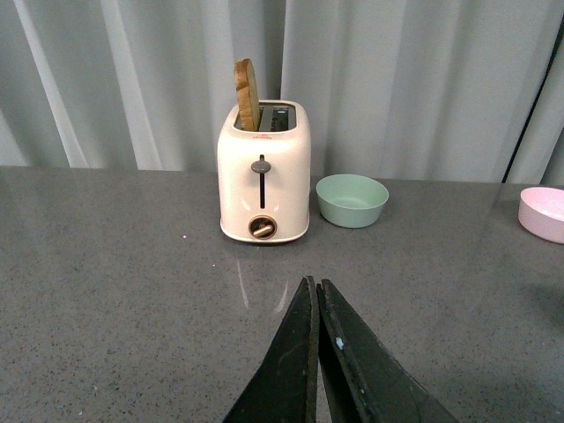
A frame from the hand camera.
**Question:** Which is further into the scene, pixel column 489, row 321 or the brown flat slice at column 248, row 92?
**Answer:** The brown flat slice at column 248, row 92 is the more distant one.

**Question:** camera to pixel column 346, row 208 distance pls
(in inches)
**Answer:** Depth: 21 inches.

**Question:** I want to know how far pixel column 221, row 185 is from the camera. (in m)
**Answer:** Approximately 0.48 meters.

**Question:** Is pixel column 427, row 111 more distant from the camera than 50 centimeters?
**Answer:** yes

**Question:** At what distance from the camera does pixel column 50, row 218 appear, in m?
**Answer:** Estimated at 0.59 meters.

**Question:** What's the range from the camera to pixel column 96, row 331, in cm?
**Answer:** I'd estimate 39 centimeters.

